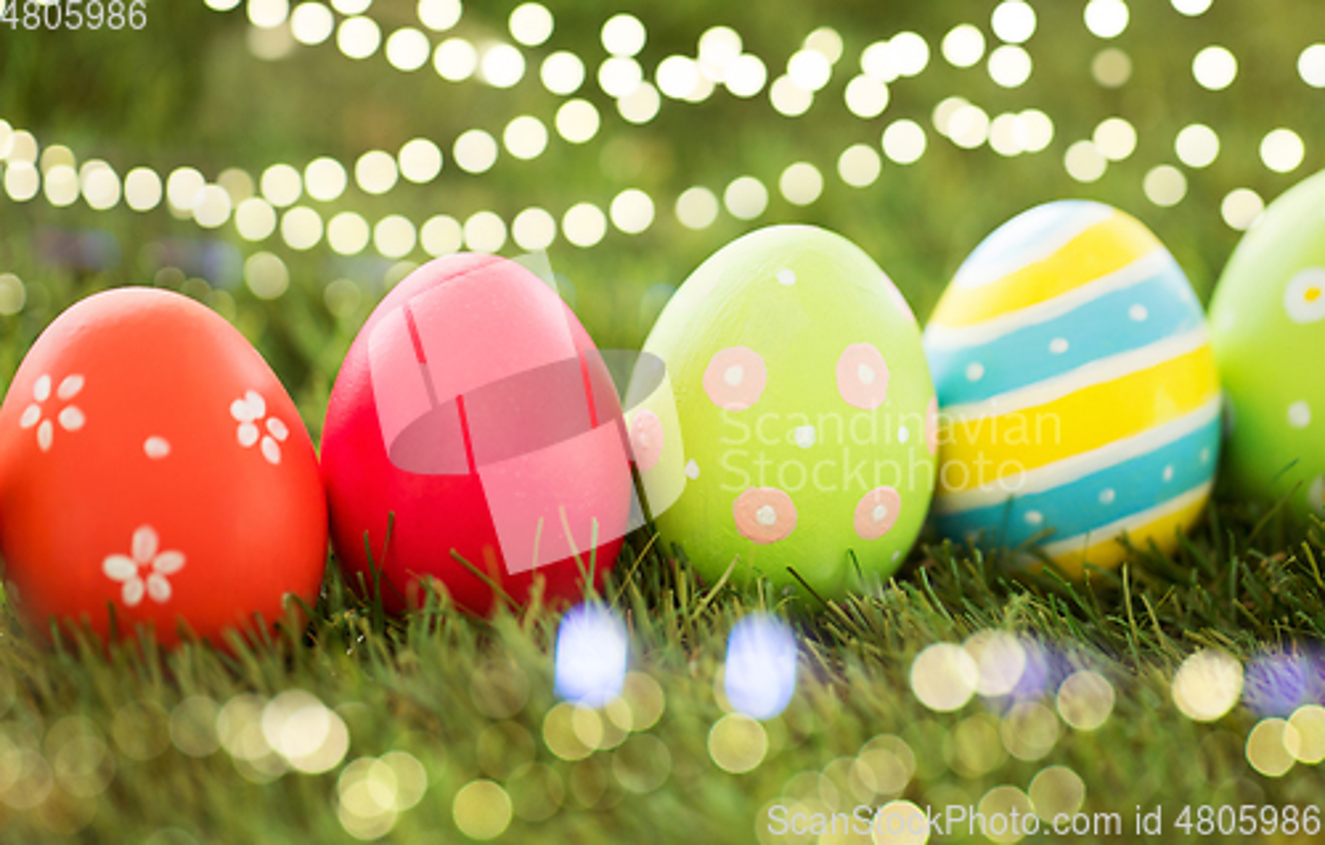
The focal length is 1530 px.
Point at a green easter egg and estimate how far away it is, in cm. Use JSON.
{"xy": [791, 414], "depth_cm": 22.3}
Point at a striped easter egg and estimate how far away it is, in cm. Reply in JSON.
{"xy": [1071, 390], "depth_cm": 23.8}
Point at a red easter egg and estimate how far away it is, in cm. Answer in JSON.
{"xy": [475, 441], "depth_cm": 21.5}
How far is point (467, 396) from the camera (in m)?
0.215
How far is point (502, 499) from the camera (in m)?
0.216
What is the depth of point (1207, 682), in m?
0.213
